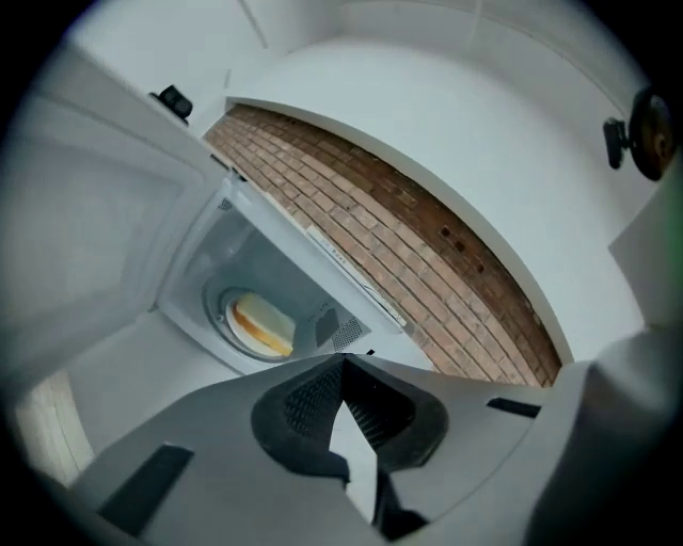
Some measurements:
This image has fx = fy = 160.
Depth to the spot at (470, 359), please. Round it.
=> 46 cm
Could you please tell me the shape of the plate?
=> The plate is round.
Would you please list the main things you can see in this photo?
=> I can see an open microwave, a piece of bread on a plate, a brick-patterned surface, white walls and part of a gripper.
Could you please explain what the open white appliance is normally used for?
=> It is normally used for heating food.
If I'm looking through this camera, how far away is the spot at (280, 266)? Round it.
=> 44 cm
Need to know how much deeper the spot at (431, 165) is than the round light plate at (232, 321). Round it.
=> 19 cm
